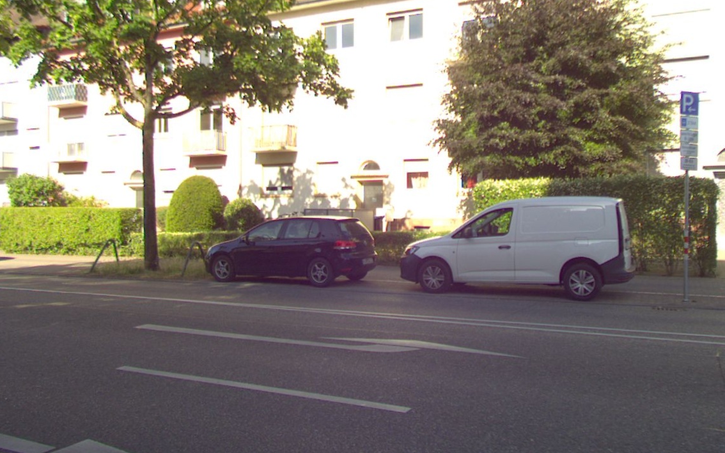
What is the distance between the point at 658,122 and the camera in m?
18.3

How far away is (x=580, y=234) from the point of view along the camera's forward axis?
36.5ft

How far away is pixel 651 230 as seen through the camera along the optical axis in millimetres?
14895

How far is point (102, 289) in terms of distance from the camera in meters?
13.5

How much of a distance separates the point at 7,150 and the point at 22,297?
30154mm

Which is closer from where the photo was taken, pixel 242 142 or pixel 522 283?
pixel 522 283

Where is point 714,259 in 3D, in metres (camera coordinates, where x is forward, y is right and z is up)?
(14.44, 8.06, -0.73)

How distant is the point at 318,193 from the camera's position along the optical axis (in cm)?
2787

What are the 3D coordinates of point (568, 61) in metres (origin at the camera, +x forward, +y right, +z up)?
(17.55, 5.79, 4.50)

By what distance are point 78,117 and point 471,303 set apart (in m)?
29.9

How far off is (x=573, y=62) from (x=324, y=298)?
10381 mm

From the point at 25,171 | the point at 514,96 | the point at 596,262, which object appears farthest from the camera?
the point at 25,171

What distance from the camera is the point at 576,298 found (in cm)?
1112

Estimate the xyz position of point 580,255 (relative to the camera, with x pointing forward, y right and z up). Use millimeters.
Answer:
(11055, 3804, -485)

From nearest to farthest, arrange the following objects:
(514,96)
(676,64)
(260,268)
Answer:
(260,268), (514,96), (676,64)

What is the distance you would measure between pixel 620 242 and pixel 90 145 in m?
30.3

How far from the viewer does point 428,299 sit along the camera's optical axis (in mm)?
11731

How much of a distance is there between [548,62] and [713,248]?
6.83 metres

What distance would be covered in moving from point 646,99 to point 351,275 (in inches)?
396

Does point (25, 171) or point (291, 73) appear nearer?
point (291, 73)

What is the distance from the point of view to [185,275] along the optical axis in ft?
52.0

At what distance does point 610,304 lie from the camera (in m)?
10.9

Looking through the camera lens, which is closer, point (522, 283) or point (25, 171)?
point (522, 283)
